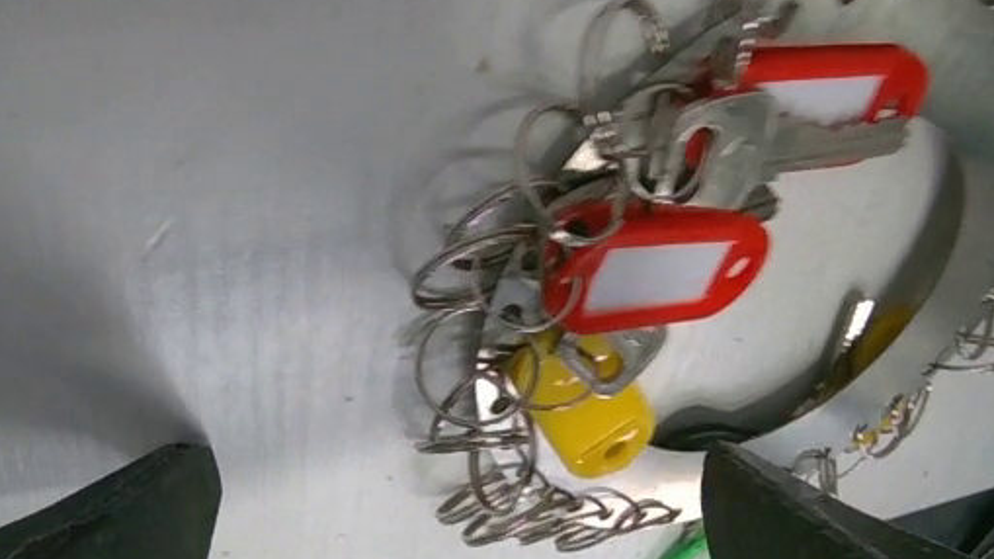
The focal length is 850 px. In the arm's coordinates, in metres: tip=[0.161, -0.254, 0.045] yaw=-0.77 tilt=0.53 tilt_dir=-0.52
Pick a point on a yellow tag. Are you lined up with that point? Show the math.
Yellow tag: pixel (598, 432)
Where the gripper would land: (393, 372)
Error right in the image ≈ 0.040 m
Error up in the image ≈ -0.024 m
Image right, in the arm's axes = (cos(yaw), sin(yaw)) = (cos(-0.77), sin(-0.77)) = (0.718, -0.696)
Image up, in the arm's axes = (-sin(yaw), cos(yaw)) = (0.696, 0.718)
Move = error right · image right + error up · image up = 0.040 · (0.718, -0.696) + (-0.024) · (0.696, 0.718) = (0.012, -0.045) m
Goal = tip + move = (0.161, -0.254) + (0.012, -0.045) = (0.173, -0.299) m
Distance to move = √(0.012² + (-0.045)²) = 0.047 m
Lined up (within 0.02 m)? 0.047 ≥ 0.02, so no
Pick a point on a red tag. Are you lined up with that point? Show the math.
Red tag: pixel (678, 262)
Where the gripper would land: (393, 372)
Error right in the image ≈ 0.048 m
Error up in the image ≈ 0.023 m
Image right, in the arm's axes = (cos(yaw), sin(yaw)) = (cos(-0.77), sin(-0.77)) = (0.718, -0.696)
Image up, in the arm's axes = (-sin(yaw), cos(yaw)) = (0.696, 0.718)
Move = error right · image right + error up · image up = 0.048 · (0.718, -0.696) + 0.023 · (0.696, 0.718) = (0.050, -0.017) m
Goal = tip + move = (0.161, -0.254) + (0.050, -0.017) = (0.211, -0.271) m
Distance to move = √(0.050² + (-0.017)²) = 0.053 m
Lined up (within 0.02 m)? 0.053 ≥ 0.02, so no
